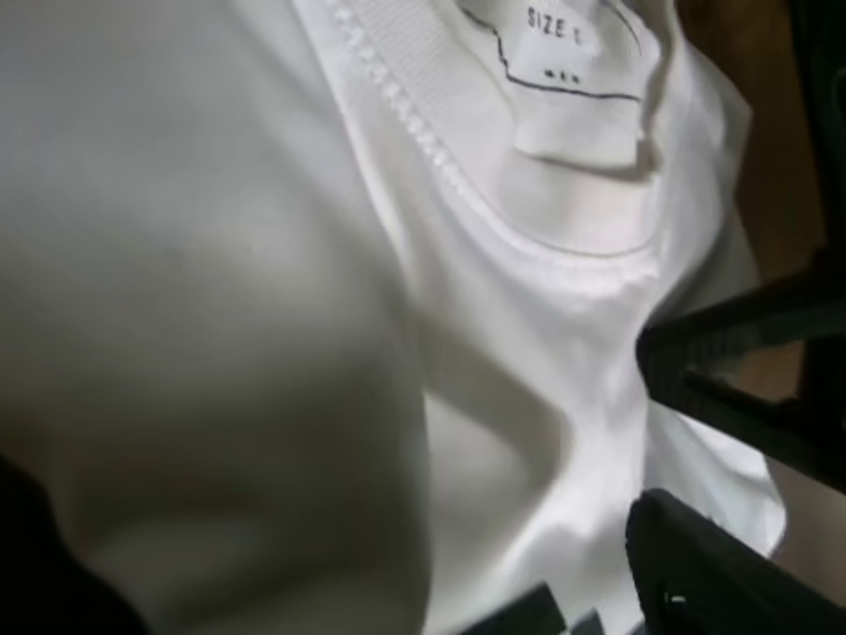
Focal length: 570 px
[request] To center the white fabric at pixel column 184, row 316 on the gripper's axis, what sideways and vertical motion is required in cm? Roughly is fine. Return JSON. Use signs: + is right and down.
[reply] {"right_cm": -4, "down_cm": -4}
